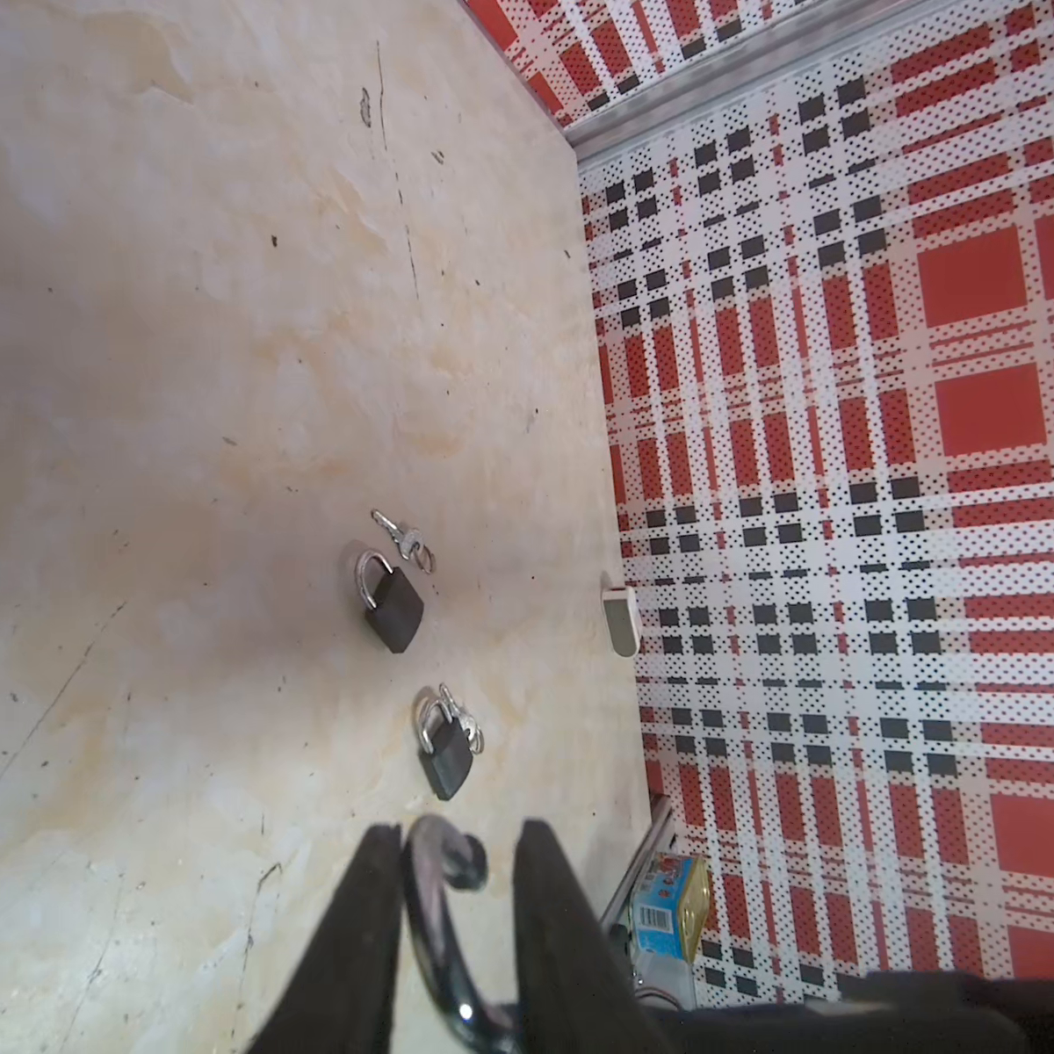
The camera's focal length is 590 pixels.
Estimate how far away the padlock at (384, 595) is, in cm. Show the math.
Actual size ≈ 4.8 cm
Opposite edges: (358, 558), (413, 637)
Size in the image = √((413 - 358)² + (637 - 558)²) = 96 px
Distance = focal length × actual size / size in the image = 590 × 4.8 / 96 = 29.5 cm
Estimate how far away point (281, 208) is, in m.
0.28
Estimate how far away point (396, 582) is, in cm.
30.7
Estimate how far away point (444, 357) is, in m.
0.39
